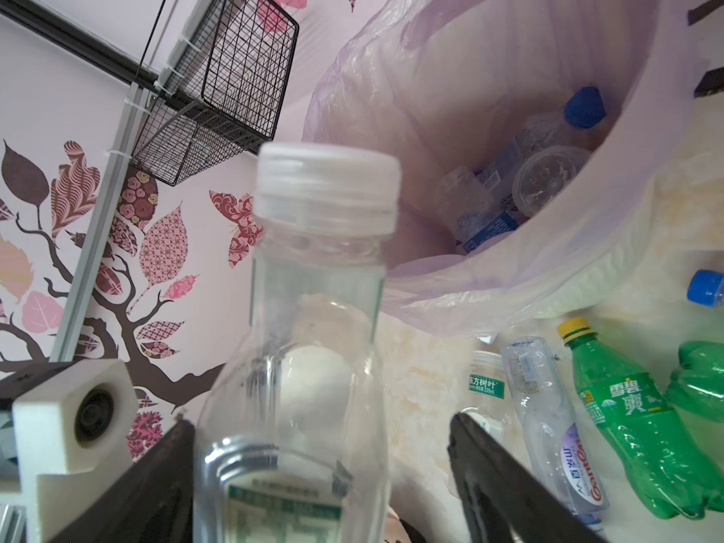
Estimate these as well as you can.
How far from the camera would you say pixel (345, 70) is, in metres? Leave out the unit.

0.316

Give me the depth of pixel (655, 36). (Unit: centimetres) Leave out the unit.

14.8

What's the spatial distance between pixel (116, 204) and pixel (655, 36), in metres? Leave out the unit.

0.700

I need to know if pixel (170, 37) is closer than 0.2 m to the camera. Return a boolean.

false

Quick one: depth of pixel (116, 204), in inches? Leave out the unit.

20.4

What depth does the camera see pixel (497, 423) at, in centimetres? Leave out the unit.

42.5

